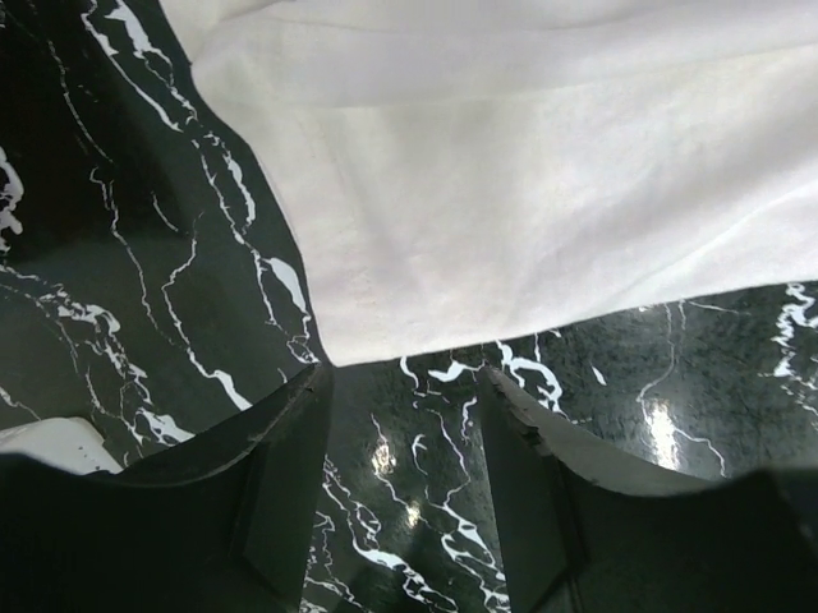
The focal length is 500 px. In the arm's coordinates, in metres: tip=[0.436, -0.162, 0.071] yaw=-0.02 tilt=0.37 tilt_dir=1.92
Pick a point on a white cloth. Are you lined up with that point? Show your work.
White cloth: pixel (492, 169)
Where the gripper would land: (422, 304)
Offset right in the picture ≈ 0.021 m
Offset up in the picture ≈ 0.050 m
Picture right, in the arm's axes = (cos(yaw), sin(yaw)) = (cos(-0.02), sin(-0.02)) = (1.000, -0.020)
Picture up, in the arm's axes = (-sin(yaw), cos(yaw)) = (0.020, 1.000)
Move = offset right · picture right + offset up · picture up = 0.021 · (1.000, -0.020) + 0.050 · (0.020, 1.000) = (0.022, 0.050) m
Target = tip + move = (0.436, -0.162) + (0.022, 0.050) = (0.458, -0.112) m
Length of the move = √(0.022² + 0.050²) = 0.055 m
Lined up (within 0.02 m)? 0.055 ≥ 0.02, so no
